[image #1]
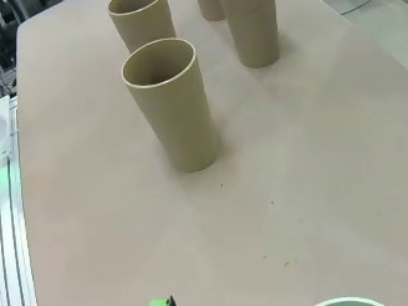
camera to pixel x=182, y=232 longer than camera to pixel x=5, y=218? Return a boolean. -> False
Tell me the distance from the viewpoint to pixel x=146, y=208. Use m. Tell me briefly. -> Approximately 0.566 m.
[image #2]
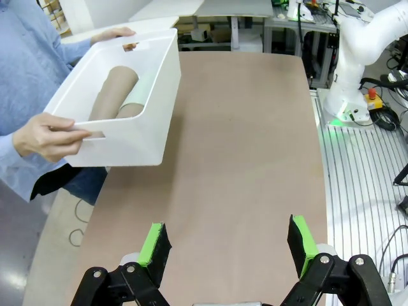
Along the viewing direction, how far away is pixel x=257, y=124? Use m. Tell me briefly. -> 0.693 m.
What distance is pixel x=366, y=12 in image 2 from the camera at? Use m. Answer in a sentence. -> Its depth is about 1.707 m.
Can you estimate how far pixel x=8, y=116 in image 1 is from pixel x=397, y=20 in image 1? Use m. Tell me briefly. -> Estimated: 2.008 m.
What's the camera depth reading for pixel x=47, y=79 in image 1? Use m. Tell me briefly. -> Approximately 0.841 m.
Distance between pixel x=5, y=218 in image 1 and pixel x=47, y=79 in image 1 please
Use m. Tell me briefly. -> Roughly 0.284 m in a straight line.
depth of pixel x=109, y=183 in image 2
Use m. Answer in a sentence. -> It's about 0.624 m away.
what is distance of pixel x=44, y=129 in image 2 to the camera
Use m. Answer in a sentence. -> It's roughly 0.318 m from the lens.
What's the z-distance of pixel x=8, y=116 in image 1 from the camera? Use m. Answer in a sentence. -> I'd say 1.040 m.
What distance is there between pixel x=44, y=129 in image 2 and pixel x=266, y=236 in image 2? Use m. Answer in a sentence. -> My estimate is 0.494 m.
